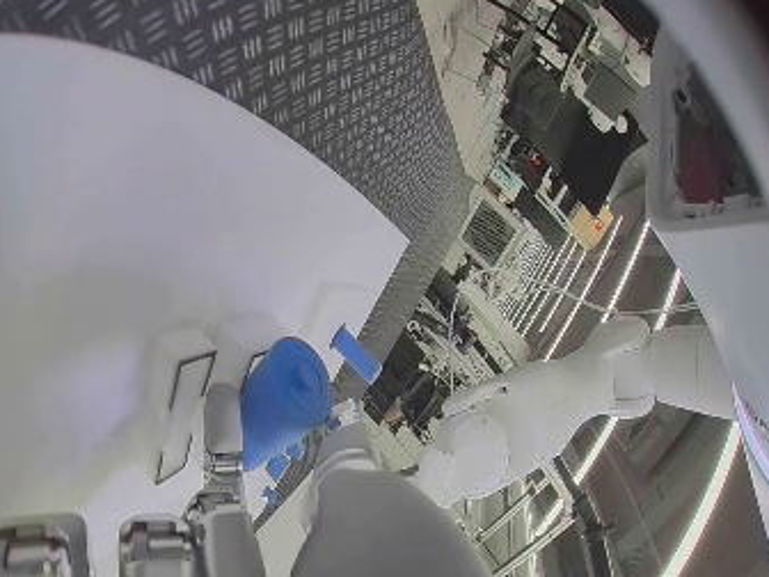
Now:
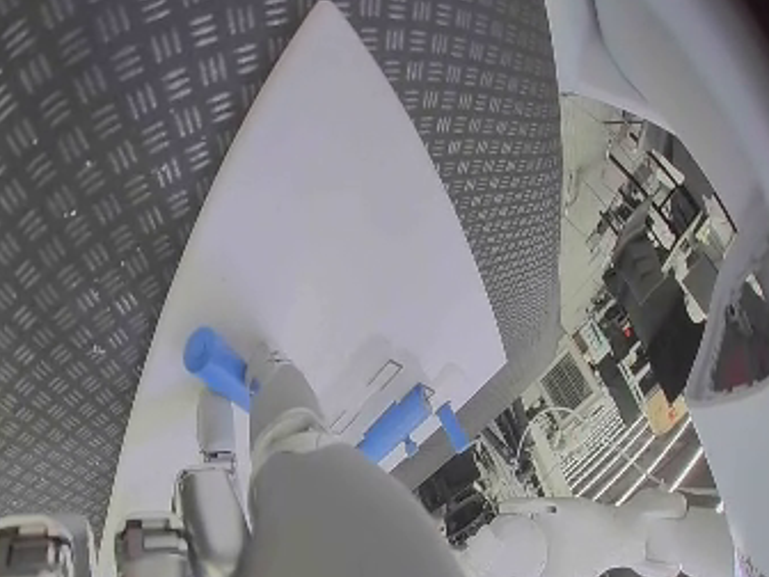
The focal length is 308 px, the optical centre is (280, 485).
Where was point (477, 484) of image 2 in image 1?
[423, 364]
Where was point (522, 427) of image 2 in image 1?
[452, 295]
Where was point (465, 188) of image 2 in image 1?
[181, 25]
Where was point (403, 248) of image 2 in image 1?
[96, 201]
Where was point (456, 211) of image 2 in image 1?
[182, 72]
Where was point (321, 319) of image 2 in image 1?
[31, 399]
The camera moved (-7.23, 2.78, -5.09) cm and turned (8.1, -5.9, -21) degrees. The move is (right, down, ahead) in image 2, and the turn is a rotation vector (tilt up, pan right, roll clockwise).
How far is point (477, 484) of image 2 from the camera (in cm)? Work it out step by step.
Same point in image 1: (423, 364)
Lens distortion: too large to triangulate
Estimated depth ≈ 164.8 cm
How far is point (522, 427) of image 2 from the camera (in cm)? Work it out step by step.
Same point in image 1: (452, 295)
Lens distortion: too large to triangulate
Estimated depth ≈ 65.3 cm
